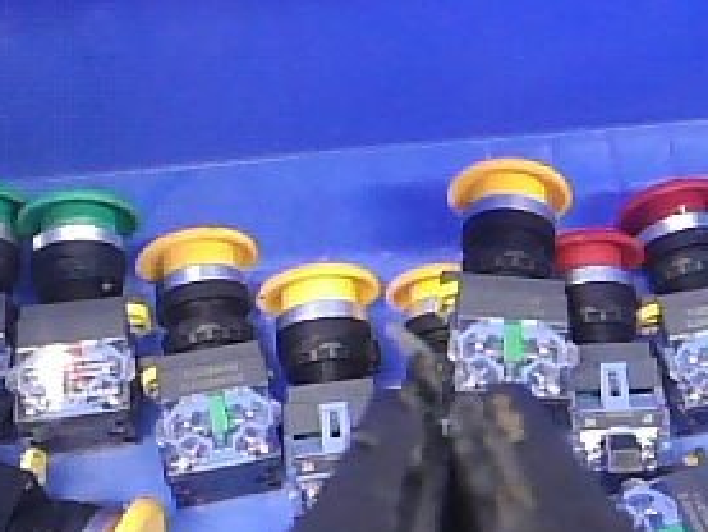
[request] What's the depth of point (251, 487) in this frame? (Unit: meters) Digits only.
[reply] 0.383
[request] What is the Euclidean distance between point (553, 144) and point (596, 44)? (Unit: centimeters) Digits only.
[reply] 4.9
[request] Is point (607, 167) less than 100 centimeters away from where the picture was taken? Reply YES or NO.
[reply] YES.
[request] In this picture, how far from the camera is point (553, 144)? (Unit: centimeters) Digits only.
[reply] 44.8
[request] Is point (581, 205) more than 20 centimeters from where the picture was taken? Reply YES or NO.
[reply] YES.
